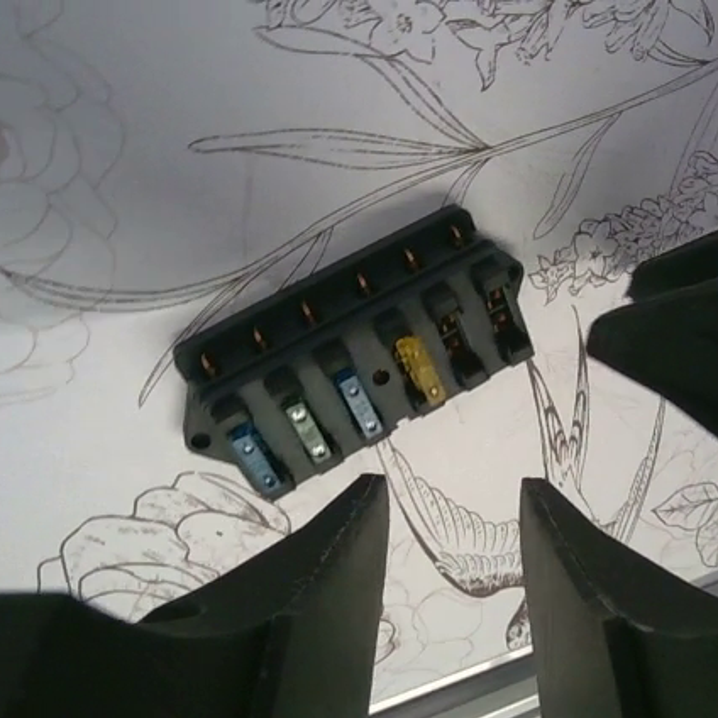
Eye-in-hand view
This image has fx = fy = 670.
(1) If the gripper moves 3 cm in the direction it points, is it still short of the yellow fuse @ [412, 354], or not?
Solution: yes
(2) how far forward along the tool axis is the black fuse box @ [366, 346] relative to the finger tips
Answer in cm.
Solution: 4.8 cm
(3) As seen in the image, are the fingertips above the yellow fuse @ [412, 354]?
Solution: no
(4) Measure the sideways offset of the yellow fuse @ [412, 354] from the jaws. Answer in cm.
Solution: 0.7 cm left
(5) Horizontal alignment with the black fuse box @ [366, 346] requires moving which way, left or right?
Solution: left
